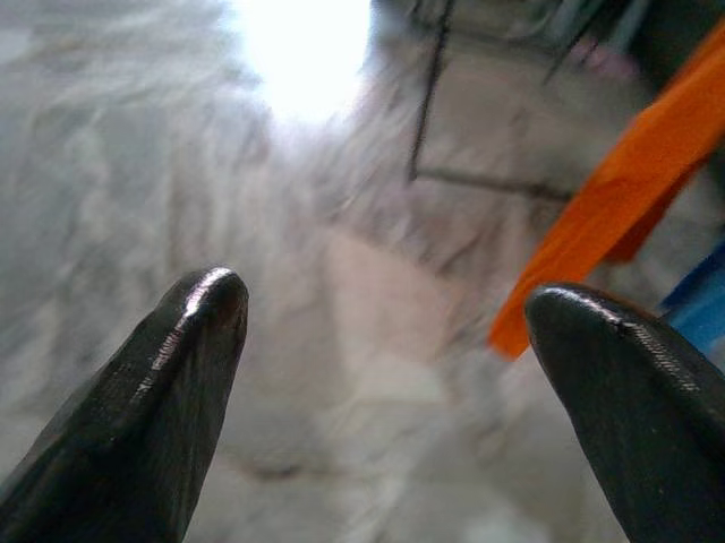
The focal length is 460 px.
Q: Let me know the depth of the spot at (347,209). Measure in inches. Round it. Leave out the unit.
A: 41
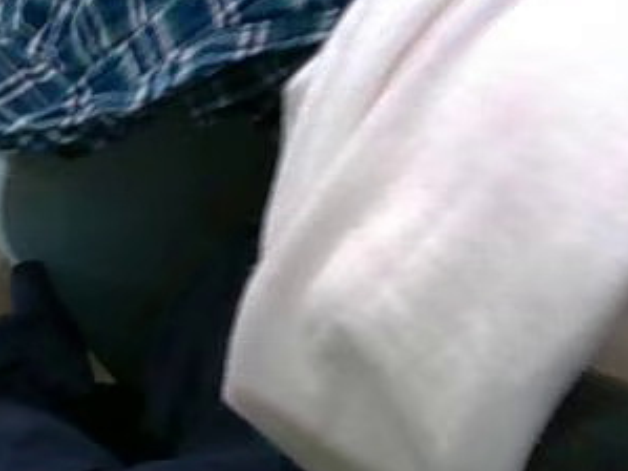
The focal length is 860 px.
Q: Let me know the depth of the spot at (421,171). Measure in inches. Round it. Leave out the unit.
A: 4
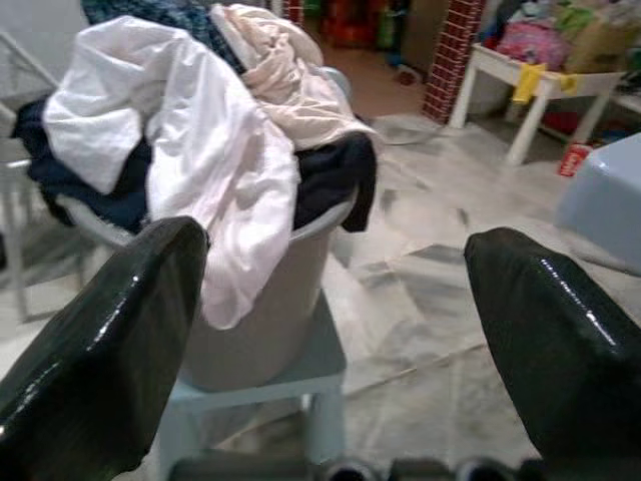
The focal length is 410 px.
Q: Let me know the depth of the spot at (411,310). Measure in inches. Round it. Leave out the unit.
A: 46
